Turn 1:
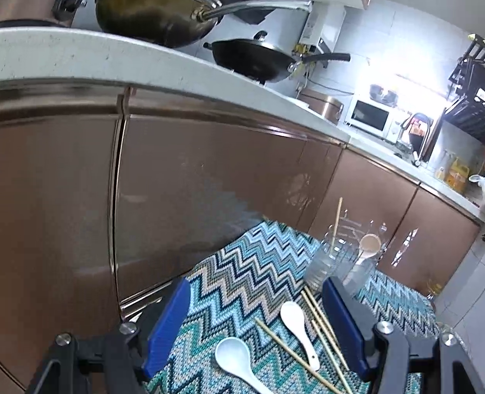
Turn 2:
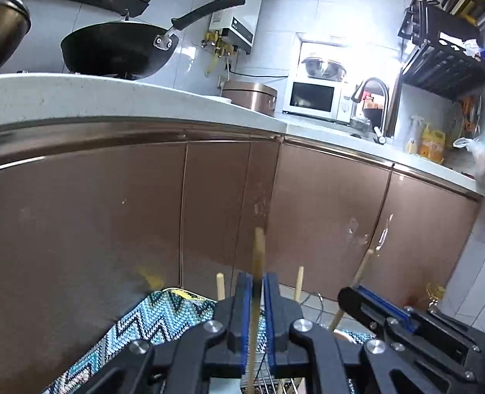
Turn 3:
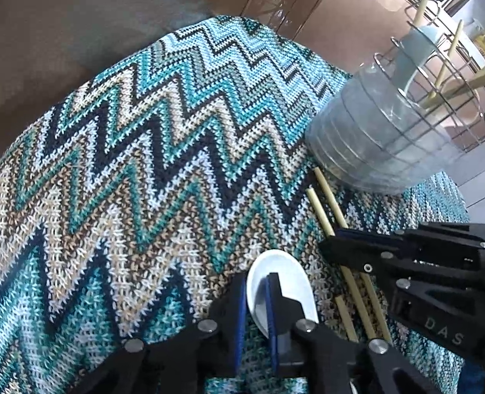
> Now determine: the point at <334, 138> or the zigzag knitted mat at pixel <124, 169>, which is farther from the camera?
the point at <334, 138>
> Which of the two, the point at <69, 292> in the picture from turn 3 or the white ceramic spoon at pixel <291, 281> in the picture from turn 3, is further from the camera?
the white ceramic spoon at pixel <291, 281> in the picture from turn 3
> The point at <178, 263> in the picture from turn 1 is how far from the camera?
43.4 centimetres
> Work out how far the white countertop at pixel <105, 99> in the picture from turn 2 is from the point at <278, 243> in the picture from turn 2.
91.8 centimetres
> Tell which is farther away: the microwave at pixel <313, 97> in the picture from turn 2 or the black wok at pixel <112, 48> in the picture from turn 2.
the microwave
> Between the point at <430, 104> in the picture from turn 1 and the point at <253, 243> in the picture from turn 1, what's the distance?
168.6 centimetres
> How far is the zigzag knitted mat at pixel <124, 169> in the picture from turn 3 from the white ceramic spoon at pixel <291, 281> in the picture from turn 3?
11.2 centimetres
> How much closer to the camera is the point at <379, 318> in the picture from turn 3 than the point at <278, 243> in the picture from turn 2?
88.9 centimetres
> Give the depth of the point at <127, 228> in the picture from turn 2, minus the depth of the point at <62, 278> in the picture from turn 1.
8.0 centimetres
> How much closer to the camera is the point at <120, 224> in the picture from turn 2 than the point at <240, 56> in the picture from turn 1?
37.5 centimetres
